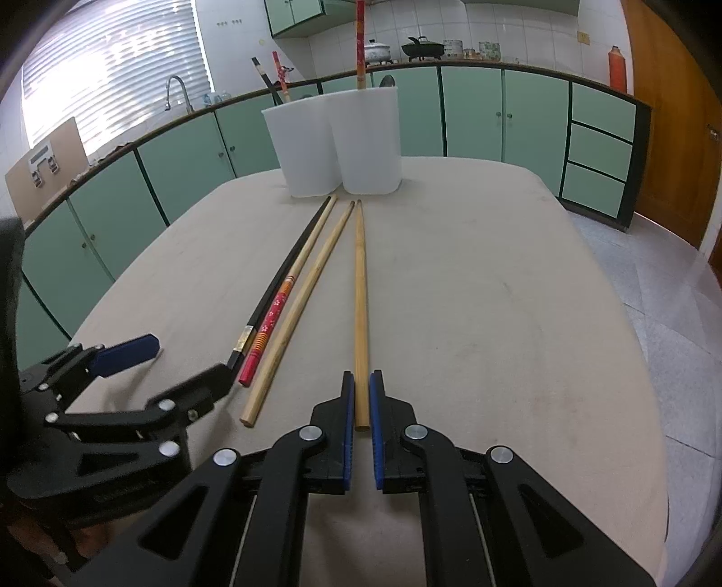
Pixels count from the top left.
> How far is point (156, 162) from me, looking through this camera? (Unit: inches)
38.3
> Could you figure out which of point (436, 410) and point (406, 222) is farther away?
point (406, 222)
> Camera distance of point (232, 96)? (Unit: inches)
58.4
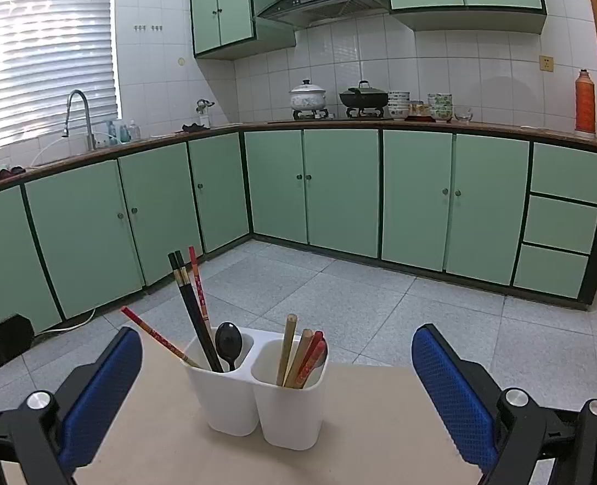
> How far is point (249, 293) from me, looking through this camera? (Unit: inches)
64.5
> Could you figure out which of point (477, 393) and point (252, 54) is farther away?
point (252, 54)
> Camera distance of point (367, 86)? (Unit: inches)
67.6
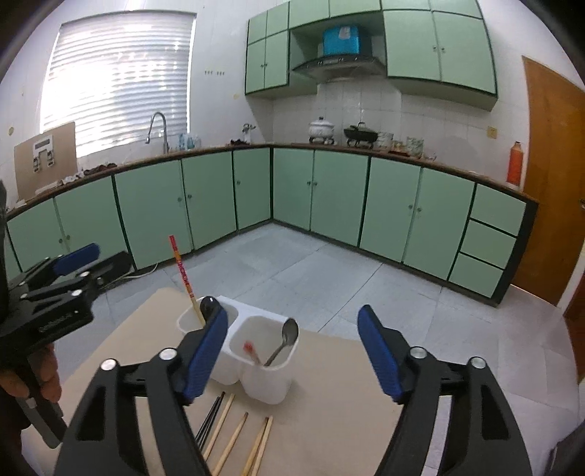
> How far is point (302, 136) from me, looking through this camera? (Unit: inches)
87.4
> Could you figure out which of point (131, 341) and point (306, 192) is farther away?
point (306, 192)
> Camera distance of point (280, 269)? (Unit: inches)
58.5
